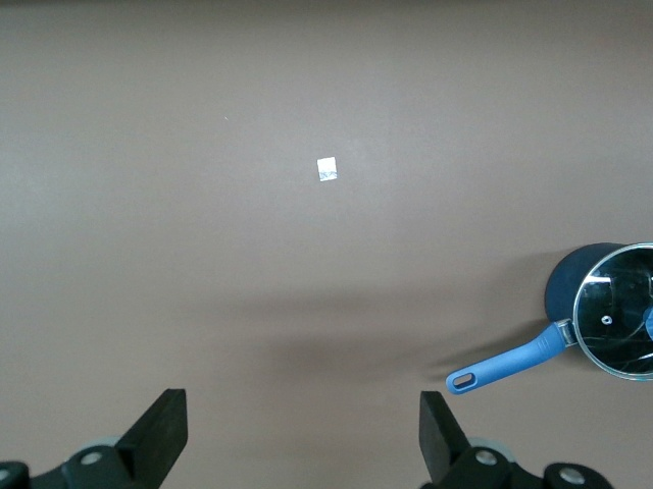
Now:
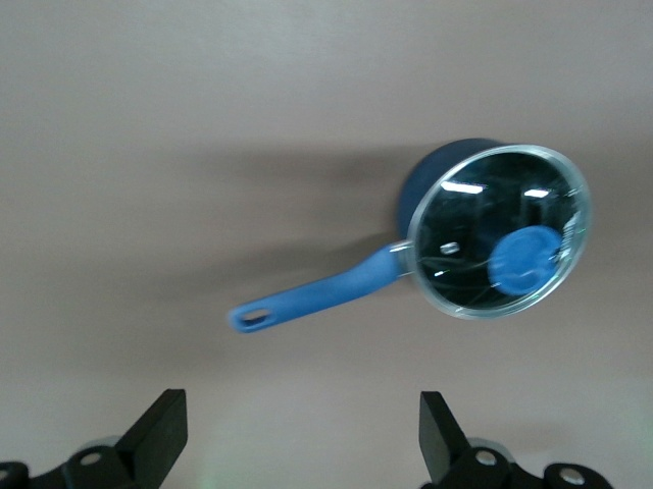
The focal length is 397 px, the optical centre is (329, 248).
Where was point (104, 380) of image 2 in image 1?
[313, 457]
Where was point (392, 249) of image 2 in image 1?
[558, 325]
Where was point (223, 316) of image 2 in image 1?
[412, 395]
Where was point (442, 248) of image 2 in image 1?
[602, 320]
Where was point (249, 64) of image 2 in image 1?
[434, 209]
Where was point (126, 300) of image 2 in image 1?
[339, 383]
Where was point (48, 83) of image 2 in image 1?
[309, 231]
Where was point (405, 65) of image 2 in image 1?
[538, 200]
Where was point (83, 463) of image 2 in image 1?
on the gripper
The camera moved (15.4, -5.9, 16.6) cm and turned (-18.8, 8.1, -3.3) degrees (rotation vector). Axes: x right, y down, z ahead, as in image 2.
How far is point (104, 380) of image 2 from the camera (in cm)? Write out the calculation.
In image 1: (313, 457)
Lens distortion: small
Corrected for the turn = (313, 457) rotated by (18.8, -8.1, 3.3) degrees = (253, 310)
Parallax in x = 253 - 104 = 149 px
Pixels from centre = 253 - 329 = -76 px
Depth = (focal length * move right - pixels from centre * move ahead) / parallax = (397 * 15.4 - (-76) * 16.6) / 149 = (6113.8 - (-1261.6)) / 149 = 7375.4 / 149 = 49.5 cm
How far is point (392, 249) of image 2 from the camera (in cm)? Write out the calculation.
In image 1: (558, 325)
Lens distortion: small
Corrected for the turn = (558, 325) rotated by (18.8, -8.1, 3.3) degrees = (485, 203)
Parallax in x = 485 - 392 = 93 px
Pixels from centre = 485 - 329 = 156 px
Depth = (focal length * move right - pixels from centre * move ahead) / parallax = (397 * 15.4 - 156 * 16.6) / 93 = (6113.8 - 2589.6) / 93 = 3524.2 / 93 = 37.9 cm
